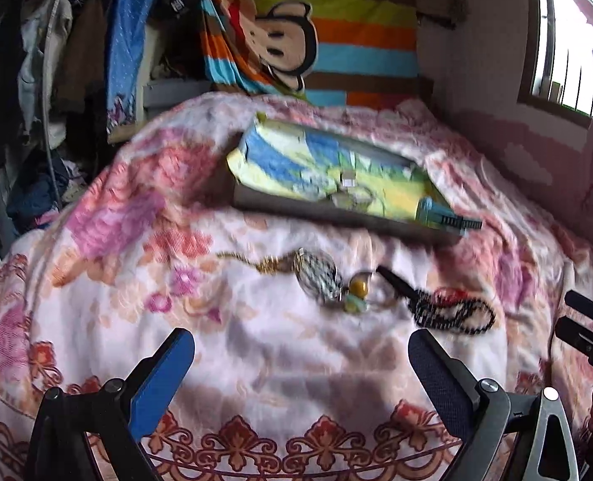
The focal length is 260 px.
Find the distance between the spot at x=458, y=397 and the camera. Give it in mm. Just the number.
58
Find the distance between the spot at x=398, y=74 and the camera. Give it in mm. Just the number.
1404
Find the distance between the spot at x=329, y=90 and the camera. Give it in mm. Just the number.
1469
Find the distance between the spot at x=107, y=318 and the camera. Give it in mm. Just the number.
139
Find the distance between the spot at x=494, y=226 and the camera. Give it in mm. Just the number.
372
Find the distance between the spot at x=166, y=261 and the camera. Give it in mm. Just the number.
198
